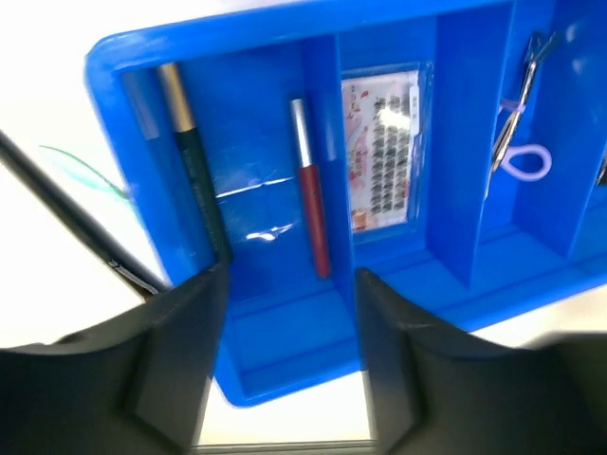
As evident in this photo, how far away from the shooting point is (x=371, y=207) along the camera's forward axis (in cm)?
26.3

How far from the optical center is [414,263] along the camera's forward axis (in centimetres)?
28.6

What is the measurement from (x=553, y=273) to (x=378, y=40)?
0.650ft

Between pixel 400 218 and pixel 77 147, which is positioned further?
pixel 400 218

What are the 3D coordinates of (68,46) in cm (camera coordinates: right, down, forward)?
(-11.1, -8.7, 17.4)

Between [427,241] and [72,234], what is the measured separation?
244mm

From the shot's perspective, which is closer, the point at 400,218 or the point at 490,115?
the point at 490,115

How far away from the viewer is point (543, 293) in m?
0.247

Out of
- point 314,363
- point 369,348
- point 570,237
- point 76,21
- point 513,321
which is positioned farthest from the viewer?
point 513,321

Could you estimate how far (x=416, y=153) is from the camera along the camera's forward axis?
250 millimetres

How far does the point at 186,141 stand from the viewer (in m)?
0.196

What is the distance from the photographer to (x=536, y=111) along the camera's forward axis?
0.847ft

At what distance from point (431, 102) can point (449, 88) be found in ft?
0.060

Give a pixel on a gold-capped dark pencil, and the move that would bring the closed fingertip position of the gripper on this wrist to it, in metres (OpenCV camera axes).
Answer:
(194,161), offset (-0.053, -0.054, 0.053)

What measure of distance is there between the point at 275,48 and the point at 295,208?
0.097m

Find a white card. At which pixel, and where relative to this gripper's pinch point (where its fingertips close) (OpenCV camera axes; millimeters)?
(384, 153), offset (59, -68, 94)

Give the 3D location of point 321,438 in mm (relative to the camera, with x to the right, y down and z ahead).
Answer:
(21, 236, 420)

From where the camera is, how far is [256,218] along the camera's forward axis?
0.805 feet

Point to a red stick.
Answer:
(312, 203)

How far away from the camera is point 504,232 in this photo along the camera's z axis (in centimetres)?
30.4
